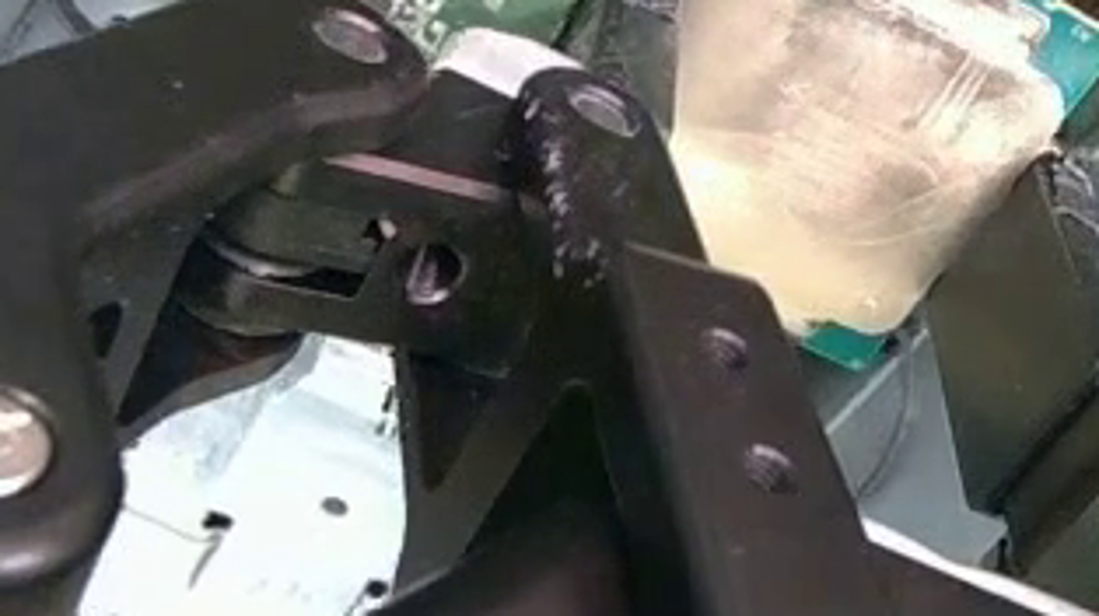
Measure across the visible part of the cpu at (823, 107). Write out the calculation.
True span ~ 4.0 cm
Edge pixels: (677, 19), (989, 207)
Span in pixels = sqrt((989 - 677)**2 + (207 - 19)**2) = 364 px
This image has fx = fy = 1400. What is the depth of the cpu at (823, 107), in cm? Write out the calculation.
Depth = focal length * true span / span in pixels = 1400 * 4.0 / 364 = 15.4 cm
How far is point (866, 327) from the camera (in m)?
0.162
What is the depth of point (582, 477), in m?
0.087
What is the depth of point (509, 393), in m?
0.099
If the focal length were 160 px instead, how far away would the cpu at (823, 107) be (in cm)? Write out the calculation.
Depth = focal length * true span / span in pixels = 160 * 4.0 / 364 = 1.8 cm
